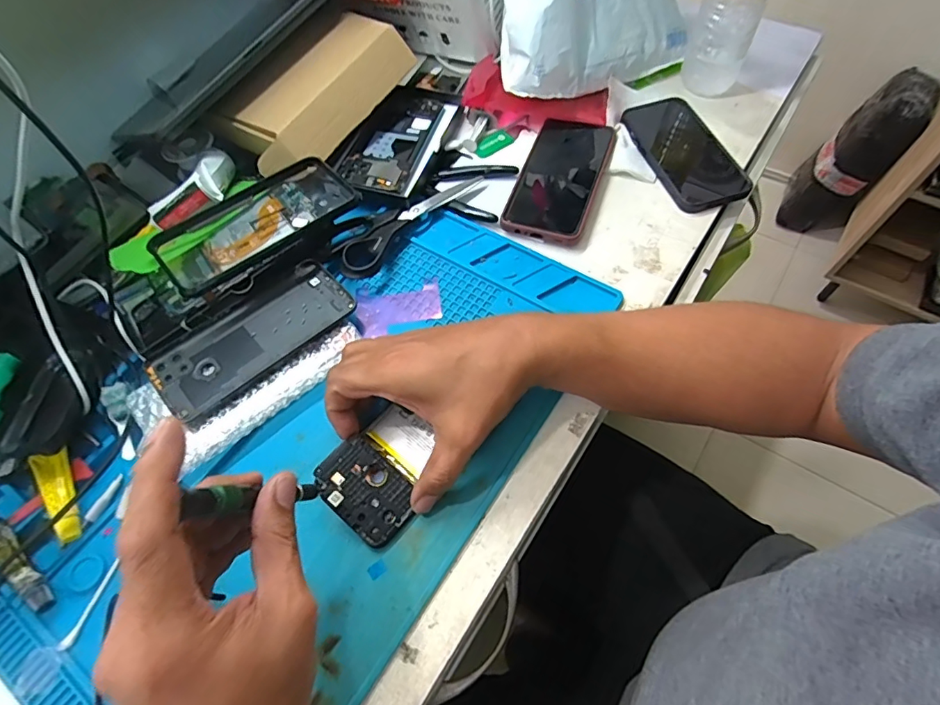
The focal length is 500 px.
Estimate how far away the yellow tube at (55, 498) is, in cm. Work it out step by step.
Endpoints: (47, 455), (68, 543)
Actual span: about 6.6 cm
Span in the image = sqrt((68 - 47)^2 + (543 - 455)^2) = 90 px
Depth = focal length * actual span / span in the image = 500 * 6.6 / 90 = 36.7 cm
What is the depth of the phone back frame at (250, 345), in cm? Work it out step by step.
Endpoints: (163, 402), (337, 280)
Actual span: about 17.6 cm
Span in the image = sqrt((337 - 163)^2 + (402 - 280)^2) = 213 px
Depth = focal length * actual span / span in the image = 500 * 17.6 / 213 = 41.3 cm
